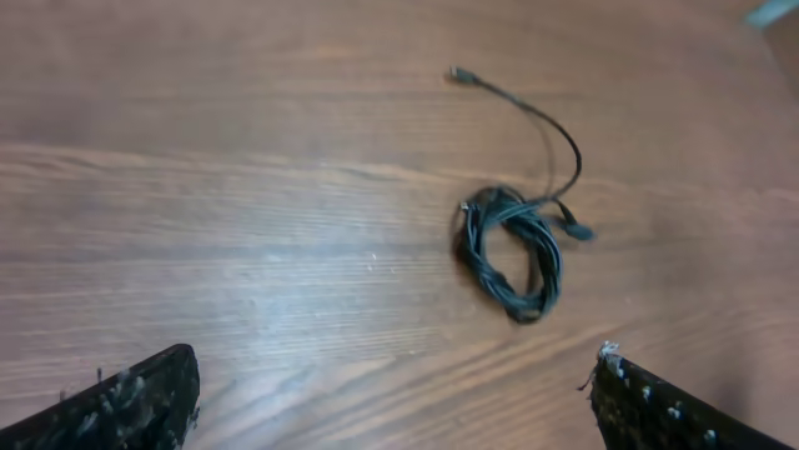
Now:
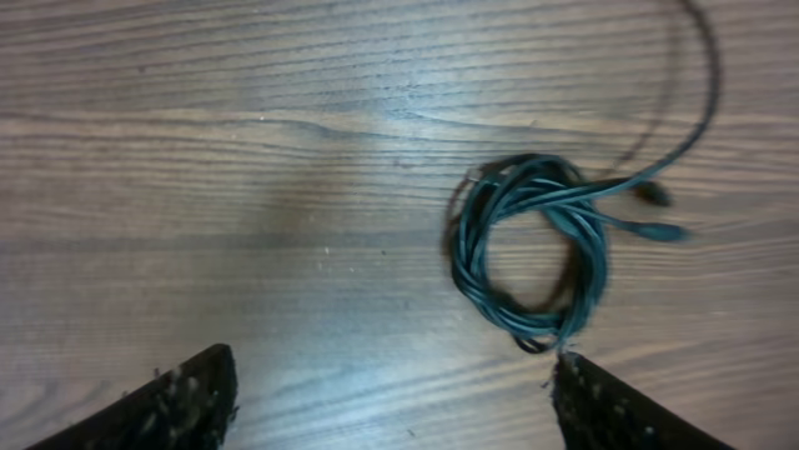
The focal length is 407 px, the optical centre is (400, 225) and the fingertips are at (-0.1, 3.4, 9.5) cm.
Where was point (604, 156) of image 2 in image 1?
[532, 197]
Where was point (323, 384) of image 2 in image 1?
[380, 376]
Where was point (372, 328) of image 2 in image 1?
[413, 320]
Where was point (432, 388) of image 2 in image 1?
[465, 373]
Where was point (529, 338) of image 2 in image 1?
[525, 317]
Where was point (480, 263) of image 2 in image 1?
[484, 251]
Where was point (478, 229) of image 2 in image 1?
[478, 228]
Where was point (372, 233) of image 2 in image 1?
[404, 245]
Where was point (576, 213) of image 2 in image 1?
[531, 220]
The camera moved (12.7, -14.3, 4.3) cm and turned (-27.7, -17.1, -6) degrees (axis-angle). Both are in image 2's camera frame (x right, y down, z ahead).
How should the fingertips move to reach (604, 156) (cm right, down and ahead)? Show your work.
Same point in image 1: (532, 197)
Lens distortion: small
Corrected for the turn = (532, 197) rotated by (27.7, 17.1, 6) degrees = (746, -26)
Disparity in y = -26 - 156 = -182 px
Pixels from centre = -26 - 225 = -251 px
Depth = (focal length * move down - pixels from centre * move ahead) / disparity = (407 * (-14.3) - (-251) * 4.3) / (-182) = (-5820.1 - (-1079.3)) / (-182) = -4740.8 / (-182) = 26.0 cm
Right of the camera = (x - centre x) * depth / focal length = (604 - 400) * 26.0 / 407 = 13.0 cm
Down from the camera = (y - centre y) * depth / focal length = (156 - 225) * 26.0 / 407 = -4.4 cm
Offset = (right, down, depth) - fingertips = (13.0, -4.4, 26.0) - (-0.1, 3.4, 9.5) = (13.1, -7.8, 16.5) cm
If I closed now, would that point be between the fingertips? no
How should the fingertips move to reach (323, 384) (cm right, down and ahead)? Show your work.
Same point in image 1: (380, 376)
Lens distortion: small
Corrected for the turn = (380, 376) rotated by (27.7, 17.1, 6) degrees = (498, 176)
Disparity in y = 176 - 384 = -208 px
Pixels from centre = 176 - 225 = -49 px
Depth = (focal length * move down - pixels from centre * move ahead) / disparity = (407 * (-14.3) - (-49) * 4.3) / (-208) = (-5820.1 - (-210.7)) / (-208) = -5609.4 / (-208) = 27.0 cm
Right of the camera = (x - centre x) * depth / focal length = (323 - 400) * 27.0 / 407 = -5.1 cm
Down from the camera = (y - centre y) * depth / focal length = (384 - 225) * 27.0 / 407 = 10.5 cm
Offset = (right, down, depth) - fingertips = (-5.1, 10.5, 27.0) - (-0.1, 3.4, 9.5) = (-5.0, 7.1, 17.5) cm
If I closed now, would that point be between the fingertips? no
